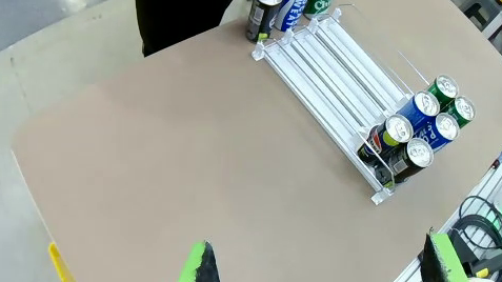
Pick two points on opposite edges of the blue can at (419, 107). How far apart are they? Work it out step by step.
True span ≈ 4.8 cm
Opposite edges: (410, 98), (429, 118)
Span in pixels = √((429 - 410)² + (118 - 98)²) = 28 px
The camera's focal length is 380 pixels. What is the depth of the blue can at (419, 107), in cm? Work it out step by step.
Distance from the camera = focal length · true span / span in pixels = 380 · 4.8 / 28 = 65.1 cm
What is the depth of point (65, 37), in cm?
159.5
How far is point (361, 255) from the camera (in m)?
0.630
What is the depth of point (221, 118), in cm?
66.0
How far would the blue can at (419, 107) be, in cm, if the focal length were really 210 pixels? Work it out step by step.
Distance from the camera = focal length · true span / span in pixels = 210 · 4.8 / 28 = 36.0 cm
